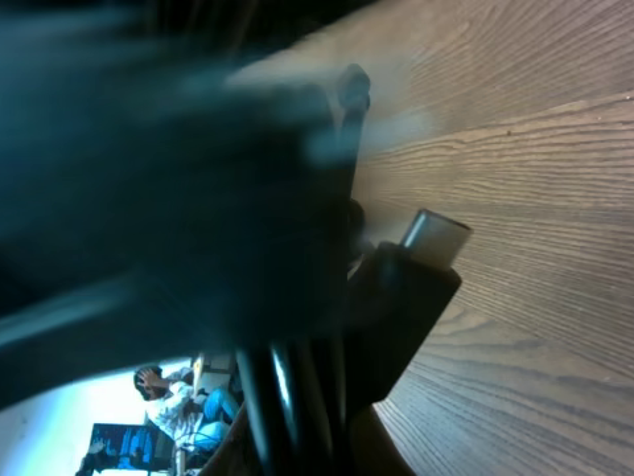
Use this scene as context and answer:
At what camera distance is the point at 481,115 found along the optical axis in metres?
0.39

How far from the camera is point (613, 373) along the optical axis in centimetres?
23.2

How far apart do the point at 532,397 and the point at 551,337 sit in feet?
0.14

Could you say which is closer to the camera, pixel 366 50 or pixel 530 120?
pixel 530 120

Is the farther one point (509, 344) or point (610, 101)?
point (509, 344)

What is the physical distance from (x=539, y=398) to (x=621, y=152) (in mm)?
161

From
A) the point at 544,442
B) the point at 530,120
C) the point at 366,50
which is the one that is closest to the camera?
the point at 544,442

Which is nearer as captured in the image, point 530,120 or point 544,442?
point 544,442

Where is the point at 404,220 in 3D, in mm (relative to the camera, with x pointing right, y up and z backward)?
(101, 21, -490)

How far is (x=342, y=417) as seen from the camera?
0.07m

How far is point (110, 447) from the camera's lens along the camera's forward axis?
2.58 m

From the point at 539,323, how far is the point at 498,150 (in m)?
0.15

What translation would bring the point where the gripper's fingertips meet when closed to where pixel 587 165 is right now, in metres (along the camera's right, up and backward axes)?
(0.174, 0.081, -0.178)

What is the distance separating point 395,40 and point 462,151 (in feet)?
0.97

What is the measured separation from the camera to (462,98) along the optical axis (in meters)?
0.42

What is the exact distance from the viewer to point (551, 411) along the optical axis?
264 mm

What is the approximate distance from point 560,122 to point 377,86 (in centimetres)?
39.6

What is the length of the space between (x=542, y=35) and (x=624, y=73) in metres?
0.10

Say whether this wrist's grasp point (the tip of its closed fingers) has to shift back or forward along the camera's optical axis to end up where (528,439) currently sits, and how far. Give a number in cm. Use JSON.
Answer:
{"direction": "forward", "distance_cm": 18.1}

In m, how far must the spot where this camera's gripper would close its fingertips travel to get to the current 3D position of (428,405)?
0.33

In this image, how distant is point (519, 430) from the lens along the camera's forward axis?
0.932ft

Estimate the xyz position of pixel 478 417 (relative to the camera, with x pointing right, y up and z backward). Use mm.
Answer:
(123, -135, -322)

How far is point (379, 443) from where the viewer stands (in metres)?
0.06

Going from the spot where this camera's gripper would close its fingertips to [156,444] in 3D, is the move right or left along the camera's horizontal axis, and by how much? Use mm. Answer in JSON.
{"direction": "left", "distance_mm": 1052}

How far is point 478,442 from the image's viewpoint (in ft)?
1.04

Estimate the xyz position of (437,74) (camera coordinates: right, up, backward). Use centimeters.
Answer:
(13.7, 18.5, -48.1)

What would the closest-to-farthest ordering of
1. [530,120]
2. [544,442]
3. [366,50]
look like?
[544,442] < [530,120] < [366,50]
